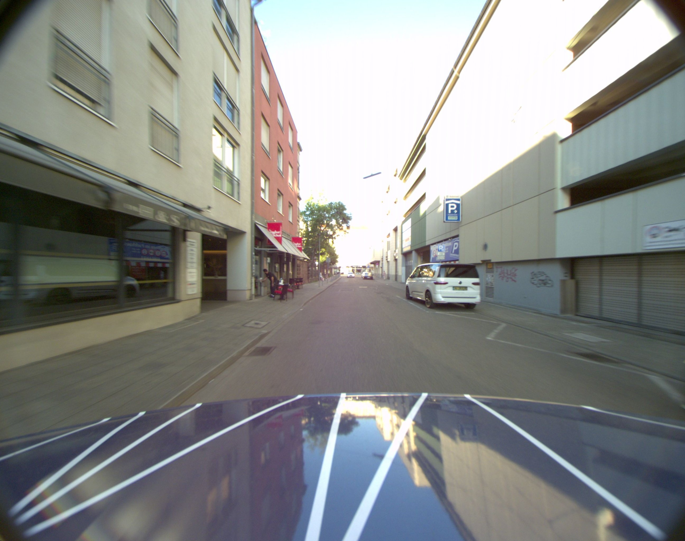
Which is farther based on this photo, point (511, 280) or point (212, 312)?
point (511, 280)

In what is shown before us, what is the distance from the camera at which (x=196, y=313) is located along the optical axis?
7151 mm

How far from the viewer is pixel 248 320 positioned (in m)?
7.83

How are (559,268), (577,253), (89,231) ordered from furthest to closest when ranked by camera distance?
(559,268)
(577,253)
(89,231)

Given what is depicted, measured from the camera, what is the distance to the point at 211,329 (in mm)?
6334

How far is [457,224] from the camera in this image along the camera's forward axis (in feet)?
52.5

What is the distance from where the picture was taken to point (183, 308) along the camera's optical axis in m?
6.62

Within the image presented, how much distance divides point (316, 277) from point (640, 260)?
29.7 m

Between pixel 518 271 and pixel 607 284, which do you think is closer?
pixel 607 284

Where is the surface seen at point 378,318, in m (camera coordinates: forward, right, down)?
(8.37, 1.21, 1.57)

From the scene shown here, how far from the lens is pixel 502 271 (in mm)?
11477

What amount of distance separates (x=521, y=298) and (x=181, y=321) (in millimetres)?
12486

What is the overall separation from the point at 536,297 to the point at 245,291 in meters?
11.8

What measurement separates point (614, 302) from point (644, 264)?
1.33 m

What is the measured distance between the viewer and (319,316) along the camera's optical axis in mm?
8929

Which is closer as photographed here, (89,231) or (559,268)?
(89,231)

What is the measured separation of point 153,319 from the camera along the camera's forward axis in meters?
5.60

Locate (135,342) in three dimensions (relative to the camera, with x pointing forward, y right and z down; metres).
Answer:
(5.01, -4.35, 1.44)

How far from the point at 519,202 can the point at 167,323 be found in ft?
42.8

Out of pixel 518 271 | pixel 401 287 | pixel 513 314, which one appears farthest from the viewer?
pixel 401 287

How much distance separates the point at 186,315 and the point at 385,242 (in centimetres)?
4304

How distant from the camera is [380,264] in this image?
55524 millimetres

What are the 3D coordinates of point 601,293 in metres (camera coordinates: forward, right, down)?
(7.37, 7.88, 0.62)
